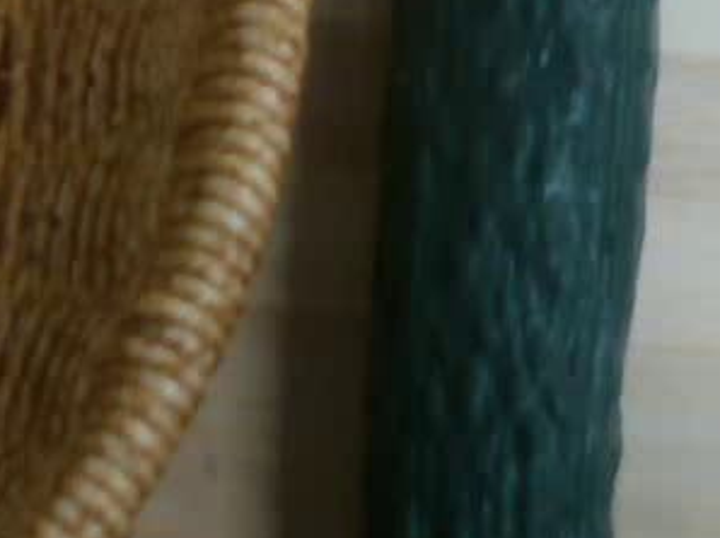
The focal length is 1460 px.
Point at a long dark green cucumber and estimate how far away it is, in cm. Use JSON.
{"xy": [527, 1], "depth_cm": 19.5}
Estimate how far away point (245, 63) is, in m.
0.155
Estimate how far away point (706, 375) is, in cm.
22.4
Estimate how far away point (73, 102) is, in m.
0.219
